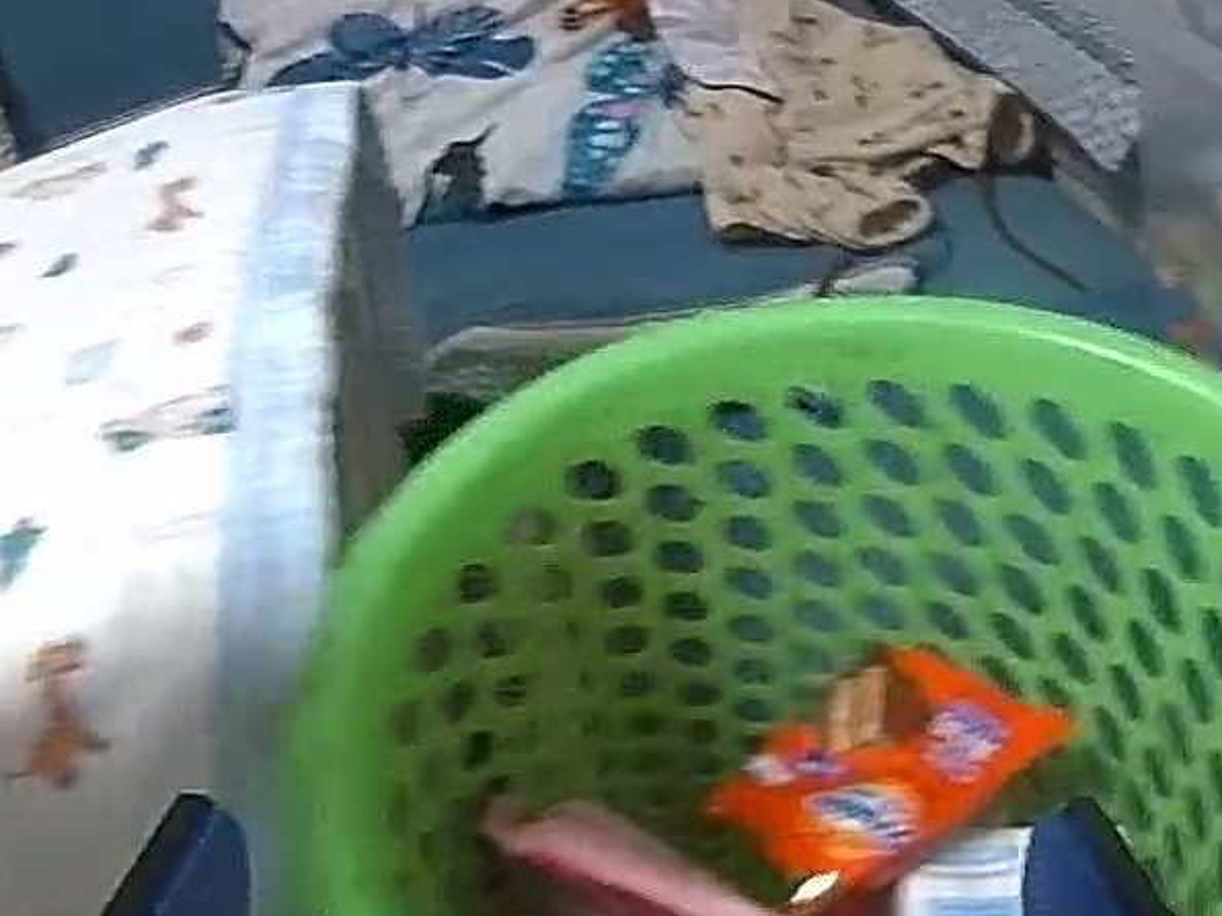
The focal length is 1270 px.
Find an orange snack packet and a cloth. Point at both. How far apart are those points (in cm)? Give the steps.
Orange snack packet: at (914, 740), depth ~ 34.2 cm
Cloth: at (869, 109), depth ~ 101.5 cm
Gap in the image plane ~ 40.2 cm
Depth gap = 101.5 - 34.2 = 67.3 cm
Total distance = sqrt(gap in the image plane**2 + depth gap**2) = sqrt(40.2**2 + 67.3**2) = 78.4 cm
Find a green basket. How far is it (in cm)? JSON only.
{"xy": [629, 574], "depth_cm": 36.2}
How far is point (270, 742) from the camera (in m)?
0.273
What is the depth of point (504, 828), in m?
0.303
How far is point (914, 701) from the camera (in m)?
0.350
